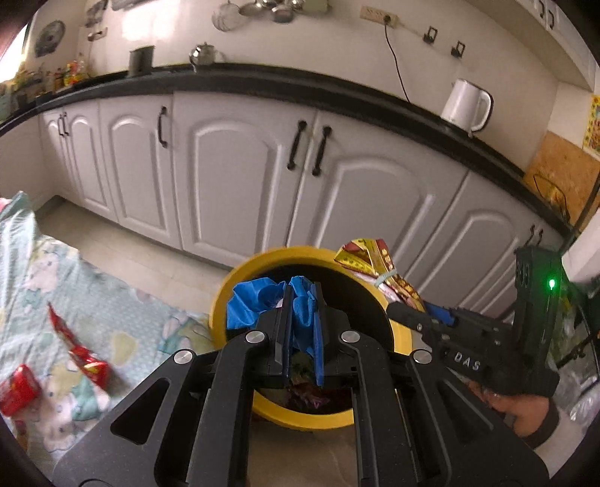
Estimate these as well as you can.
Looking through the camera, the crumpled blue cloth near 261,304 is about 13 cm away.
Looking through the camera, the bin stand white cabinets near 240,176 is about 59 cm away.
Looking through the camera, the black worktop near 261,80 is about 41 cm away.
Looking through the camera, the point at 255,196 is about 62 cm away.
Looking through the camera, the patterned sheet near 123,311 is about 18 cm away.
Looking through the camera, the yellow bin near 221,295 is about 28 cm away.
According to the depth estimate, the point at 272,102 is 46 cm from the camera.
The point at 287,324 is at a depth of 9 cm.
